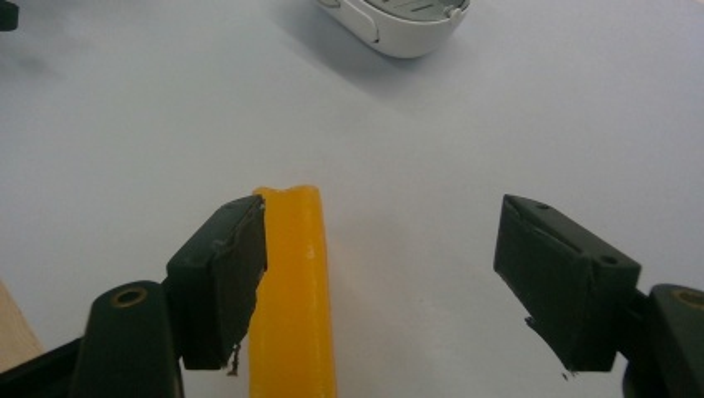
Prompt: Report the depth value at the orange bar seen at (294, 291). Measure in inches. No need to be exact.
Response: 5

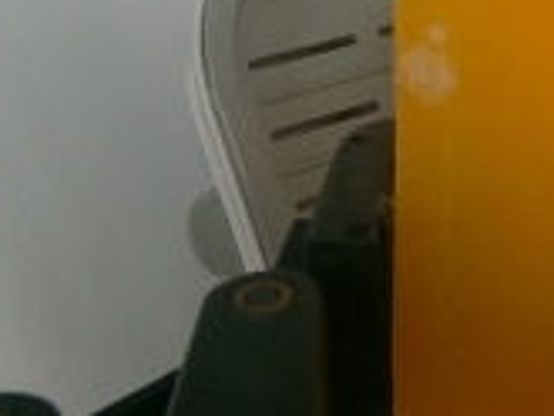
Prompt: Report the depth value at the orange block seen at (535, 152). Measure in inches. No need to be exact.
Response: 3

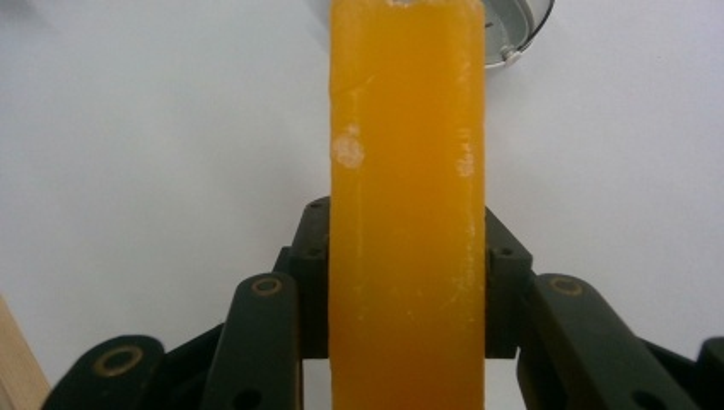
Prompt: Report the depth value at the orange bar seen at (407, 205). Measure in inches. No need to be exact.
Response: 3

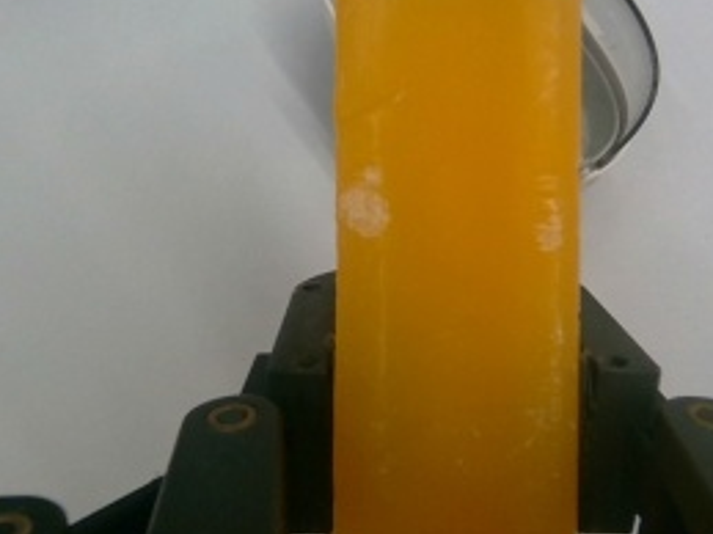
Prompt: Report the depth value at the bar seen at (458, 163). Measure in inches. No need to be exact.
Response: 3

